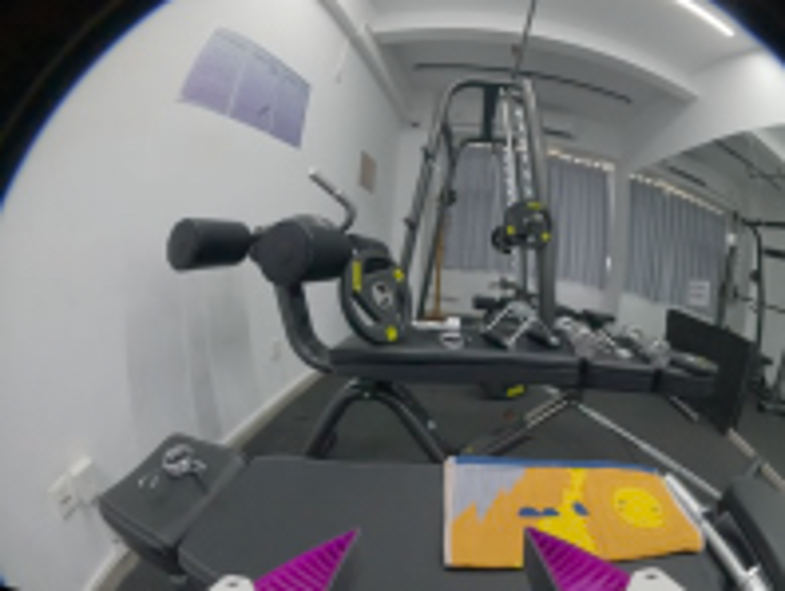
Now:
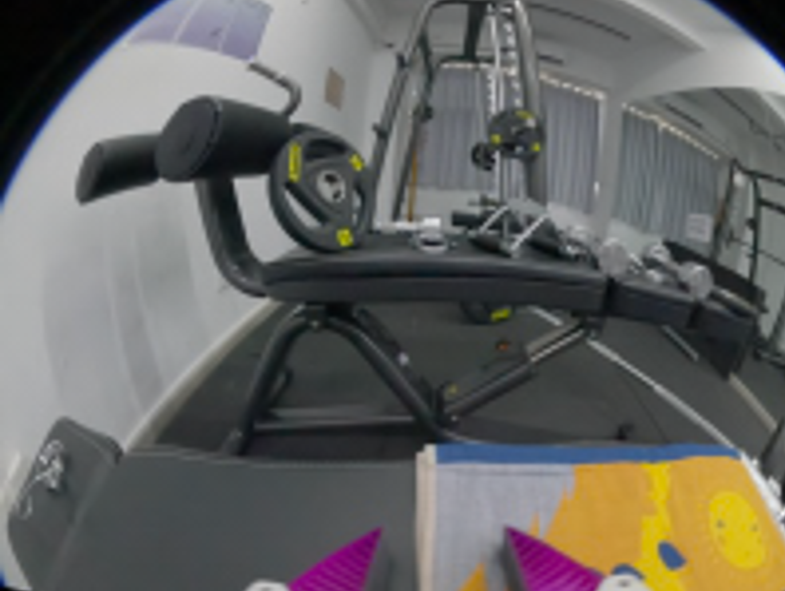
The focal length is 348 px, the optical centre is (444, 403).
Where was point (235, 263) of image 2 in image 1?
[307, 345]
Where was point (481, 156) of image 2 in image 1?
[500, 240]
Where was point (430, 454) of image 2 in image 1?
[451, 460]
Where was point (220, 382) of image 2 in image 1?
[271, 437]
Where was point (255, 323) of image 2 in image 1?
[300, 390]
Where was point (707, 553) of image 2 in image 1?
[600, 513]
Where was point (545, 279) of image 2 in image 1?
[531, 365]
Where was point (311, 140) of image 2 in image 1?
[367, 258]
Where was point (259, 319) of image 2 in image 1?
[303, 387]
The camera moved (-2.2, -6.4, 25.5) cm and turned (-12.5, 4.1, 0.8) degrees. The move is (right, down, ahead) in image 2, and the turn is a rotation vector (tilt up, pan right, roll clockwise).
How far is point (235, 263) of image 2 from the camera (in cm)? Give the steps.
Same point in image 1: (307, 345)
Lens distortion: too large to triangulate
Estimated depth ≈ 63.6 cm
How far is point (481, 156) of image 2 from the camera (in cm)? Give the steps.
Same point in image 1: (500, 240)
Lens distortion: too large to triangulate
Estimated depth ≈ 264.8 cm
